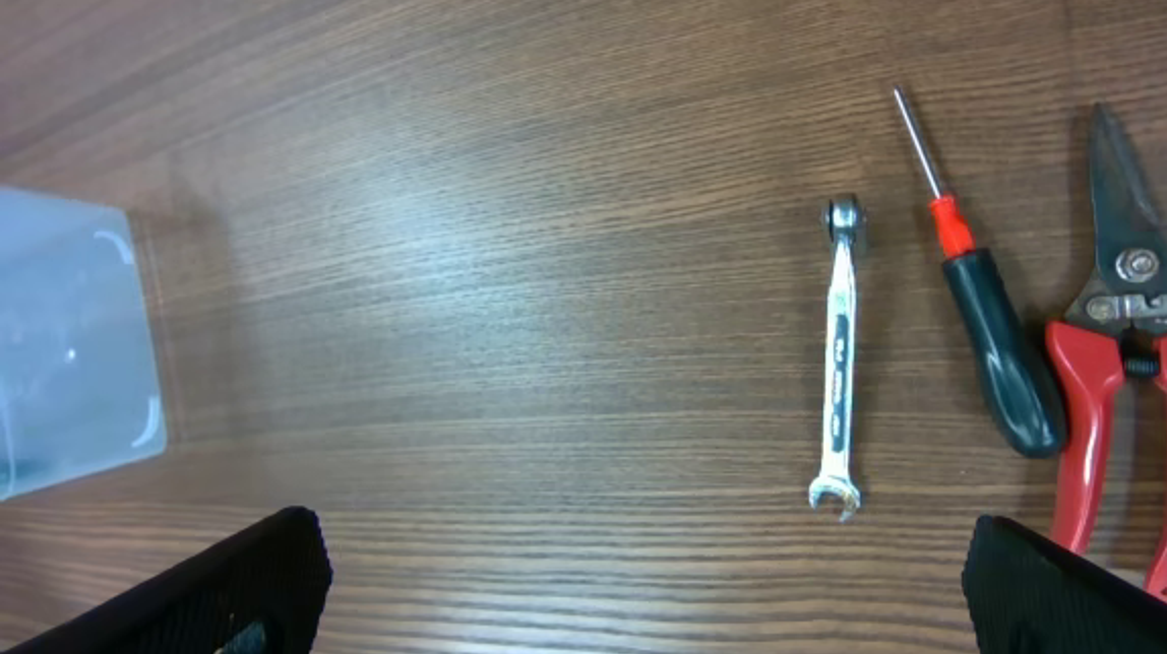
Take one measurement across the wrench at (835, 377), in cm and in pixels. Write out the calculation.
True size ~ 11.8 cm
Edge pixels: (834, 494), (838, 197)
Size in pixels = sqrt((838 - 834)**2 + (494 - 197)**2) = 297 px
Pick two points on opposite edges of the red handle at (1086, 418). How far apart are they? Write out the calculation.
True size ~ 7.5 cm
Edge pixels: (1085, 329), (1089, 540)
Size in pixels = sqrt((1089 - 1085)**2 + (540 - 329)**2) = 211 px
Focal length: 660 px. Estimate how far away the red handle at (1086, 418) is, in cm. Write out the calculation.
Depth = focal length * true size / size in pixels = 660 * 7.5 / 211 = 23.5 cm
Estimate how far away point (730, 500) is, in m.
0.286
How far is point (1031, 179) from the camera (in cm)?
24.7
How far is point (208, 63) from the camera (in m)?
0.397
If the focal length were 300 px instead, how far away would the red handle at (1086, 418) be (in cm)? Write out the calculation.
Depth = focal length * true size / size in pixels = 300 * 7.5 / 211 = 10.7 cm
